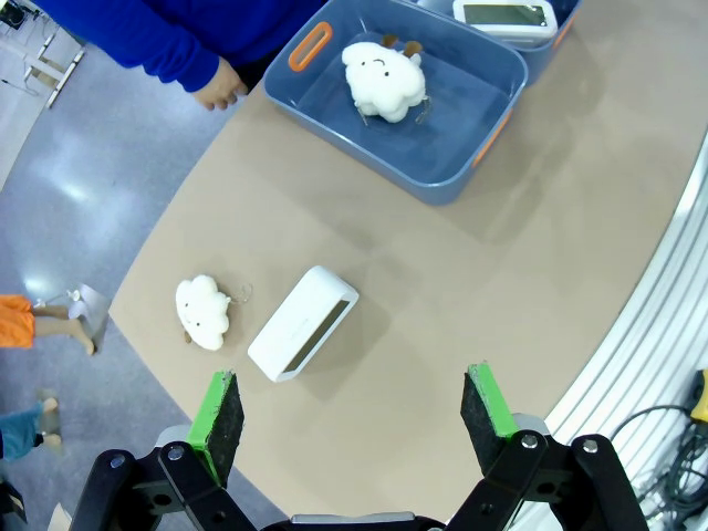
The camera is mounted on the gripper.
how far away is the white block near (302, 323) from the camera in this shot about 42.1 centimeters
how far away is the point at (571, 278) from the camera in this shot about 41.9 centimeters
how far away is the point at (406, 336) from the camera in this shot about 46.2 centimeters
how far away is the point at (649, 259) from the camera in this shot about 39.4 centimeters
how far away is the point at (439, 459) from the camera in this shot about 43.2 centimeters
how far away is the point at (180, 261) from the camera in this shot about 56.2 centimeters
